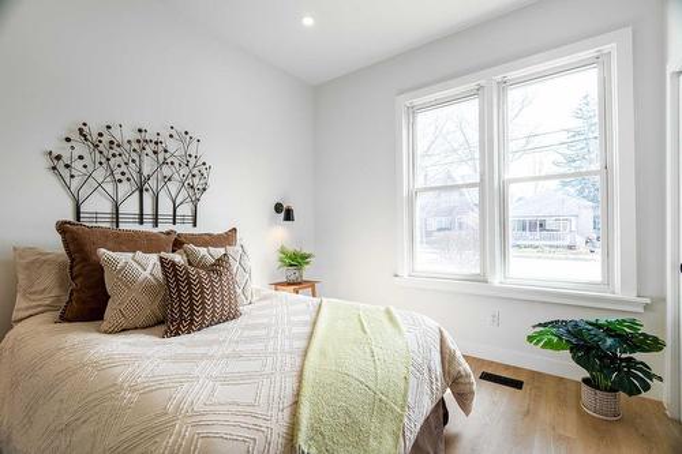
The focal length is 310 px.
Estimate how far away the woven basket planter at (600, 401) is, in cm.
184.0
